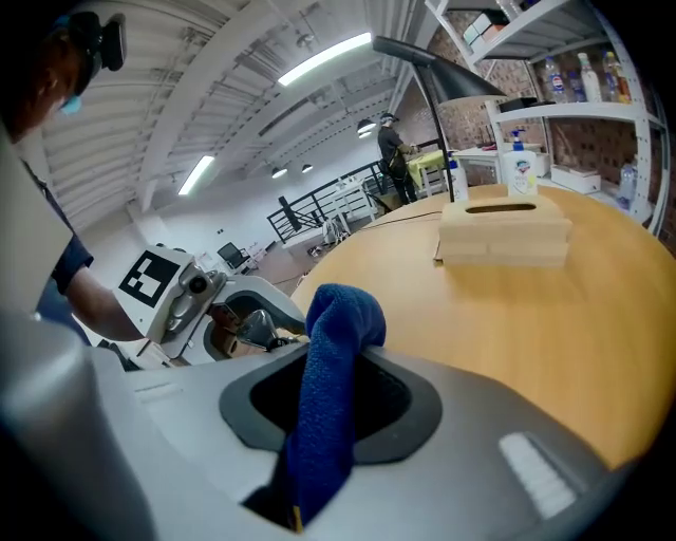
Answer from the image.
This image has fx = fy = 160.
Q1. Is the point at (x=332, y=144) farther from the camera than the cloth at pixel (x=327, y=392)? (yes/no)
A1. yes

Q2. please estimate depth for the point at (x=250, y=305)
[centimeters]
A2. It's 15.5 cm away.

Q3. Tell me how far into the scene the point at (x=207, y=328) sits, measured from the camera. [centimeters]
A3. 12.2 cm or so.

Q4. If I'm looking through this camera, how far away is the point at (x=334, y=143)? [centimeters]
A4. Its depth is about 420.0 cm.

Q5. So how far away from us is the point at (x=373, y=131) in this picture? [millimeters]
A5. Maybe 3871 mm.

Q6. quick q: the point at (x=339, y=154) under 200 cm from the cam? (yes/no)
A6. no

